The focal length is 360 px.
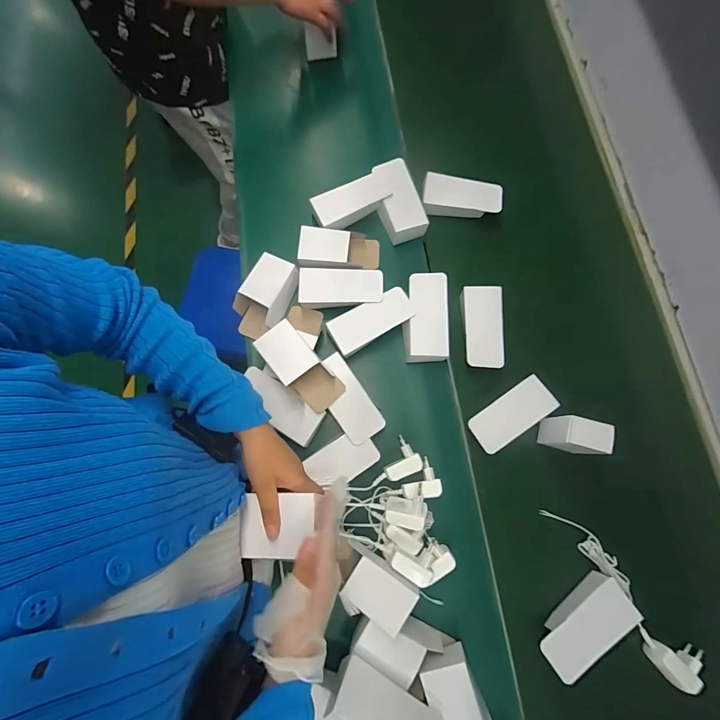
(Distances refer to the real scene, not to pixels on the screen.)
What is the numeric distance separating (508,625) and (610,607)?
0.158m

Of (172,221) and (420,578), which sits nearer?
(420,578)

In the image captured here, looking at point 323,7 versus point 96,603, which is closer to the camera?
point 96,603

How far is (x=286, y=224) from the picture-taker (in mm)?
921

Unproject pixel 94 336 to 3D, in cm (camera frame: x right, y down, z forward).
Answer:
(-23.5, -2.1, 31.8)

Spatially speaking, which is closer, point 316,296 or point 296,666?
point 296,666

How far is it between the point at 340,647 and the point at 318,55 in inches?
43.58

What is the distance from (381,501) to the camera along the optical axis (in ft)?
1.822

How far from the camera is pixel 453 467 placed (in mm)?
573

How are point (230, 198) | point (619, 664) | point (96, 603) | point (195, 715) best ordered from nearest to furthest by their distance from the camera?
point (96, 603)
point (195, 715)
point (619, 664)
point (230, 198)

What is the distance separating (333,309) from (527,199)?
0.424 meters

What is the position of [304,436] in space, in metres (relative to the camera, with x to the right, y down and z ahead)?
(-0.086, 0.119, 0.558)

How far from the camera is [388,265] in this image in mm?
693

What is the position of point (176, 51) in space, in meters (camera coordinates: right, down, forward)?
(-0.365, -0.613, 0.713)

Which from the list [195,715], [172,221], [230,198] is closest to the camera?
[195,715]

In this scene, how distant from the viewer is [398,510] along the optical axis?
52.0 centimetres

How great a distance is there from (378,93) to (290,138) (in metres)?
0.220

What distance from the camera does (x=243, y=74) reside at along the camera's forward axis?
791 mm

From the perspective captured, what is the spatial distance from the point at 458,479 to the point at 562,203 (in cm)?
53.1

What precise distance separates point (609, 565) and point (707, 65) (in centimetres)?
106.5

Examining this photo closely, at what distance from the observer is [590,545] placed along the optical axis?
561mm

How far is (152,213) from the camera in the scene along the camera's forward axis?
1855 mm

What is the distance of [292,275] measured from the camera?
63.4cm
